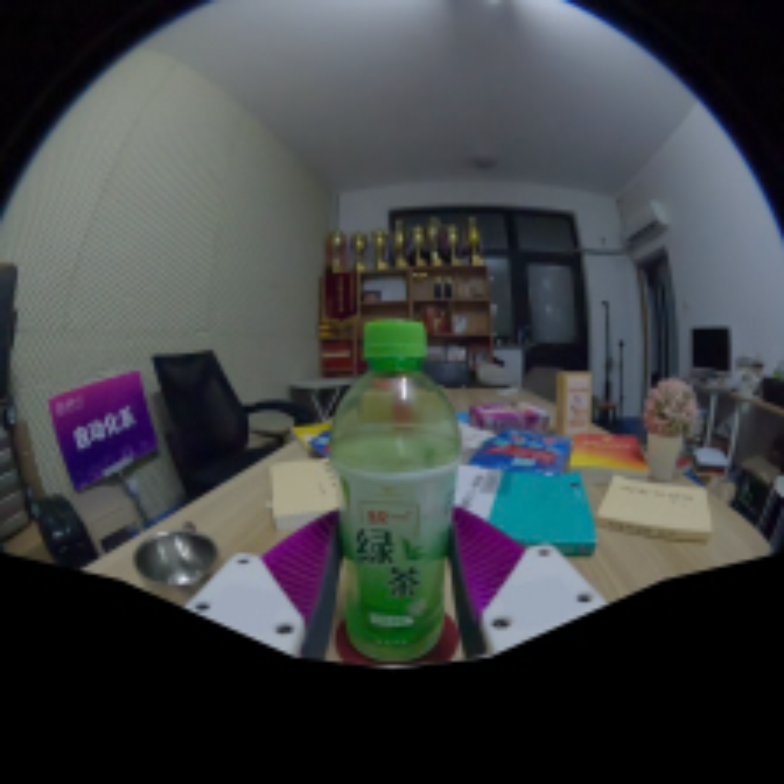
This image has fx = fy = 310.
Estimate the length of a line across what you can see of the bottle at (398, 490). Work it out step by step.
Physical size ≈ 4.3 cm
Edges: (341, 490), (453, 490)
Apparent size = 453 − 341 = 112 px
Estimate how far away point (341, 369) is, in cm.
341.9
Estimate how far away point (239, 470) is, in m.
1.09
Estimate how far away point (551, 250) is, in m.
3.15
